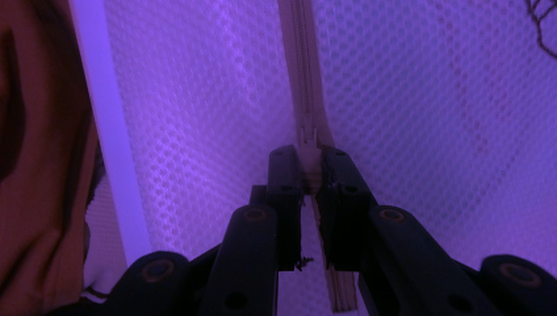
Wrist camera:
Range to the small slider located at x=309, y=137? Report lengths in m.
In camera coordinates, the small slider located at x=309, y=137 has a depth of 0.106 metres.
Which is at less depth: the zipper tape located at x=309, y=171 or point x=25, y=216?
Looking at the zipper tape located at x=309, y=171 and point x=25, y=216, what sits nearer the lens is the zipper tape located at x=309, y=171.
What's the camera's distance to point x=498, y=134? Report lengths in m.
Relative to the camera, point x=498, y=134 sits at a depth of 0.133 metres.
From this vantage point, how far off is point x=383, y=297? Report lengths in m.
Measured from the camera, point x=383, y=297 is 0.063 metres away.
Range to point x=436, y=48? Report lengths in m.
Looking through the camera, point x=436, y=48 is about 0.128 metres away.
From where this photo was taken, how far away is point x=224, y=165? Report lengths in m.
Point x=224, y=165 sits 0.129 metres from the camera.
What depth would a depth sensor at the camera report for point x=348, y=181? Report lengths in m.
Point x=348, y=181 has a depth from the camera of 0.078 metres.
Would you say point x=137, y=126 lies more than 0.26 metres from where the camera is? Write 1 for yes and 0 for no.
0
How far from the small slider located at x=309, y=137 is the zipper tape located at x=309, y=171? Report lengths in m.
Between the zipper tape located at x=309, y=171 and the small slider located at x=309, y=137, the distance is 0.014 metres.
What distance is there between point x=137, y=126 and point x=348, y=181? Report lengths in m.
Between point x=137, y=126 and point x=348, y=181, the distance is 0.095 metres.
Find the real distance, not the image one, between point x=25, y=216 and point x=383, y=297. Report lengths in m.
The real-world distance between point x=25, y=216 and point x=383, y=297 is approximately 0.217 metres.
